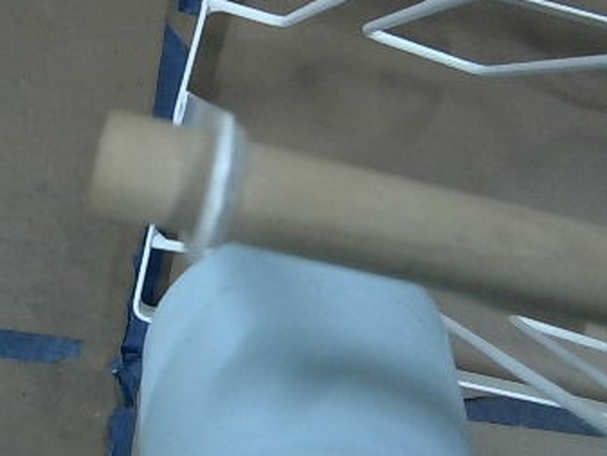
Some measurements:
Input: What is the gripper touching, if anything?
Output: Apparently a tan, rod-like cylinder.
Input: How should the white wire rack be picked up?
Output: Grip one of its thin bars.
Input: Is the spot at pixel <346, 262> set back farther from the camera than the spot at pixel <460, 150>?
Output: No.
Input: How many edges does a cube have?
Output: Twelve.
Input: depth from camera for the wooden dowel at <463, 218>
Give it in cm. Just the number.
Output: 11
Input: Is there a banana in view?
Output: No, there isn't.
